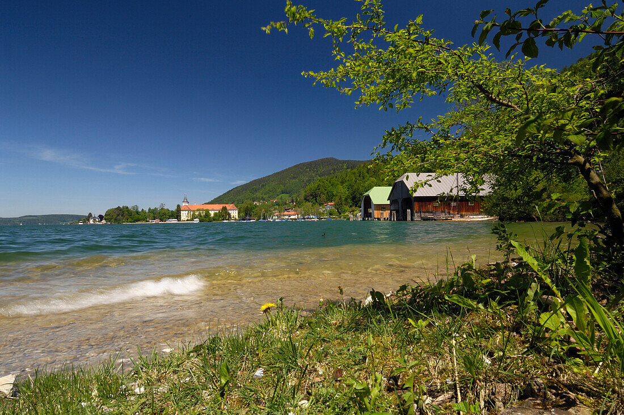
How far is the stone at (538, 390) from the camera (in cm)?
143.7
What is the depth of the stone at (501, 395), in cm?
147.2
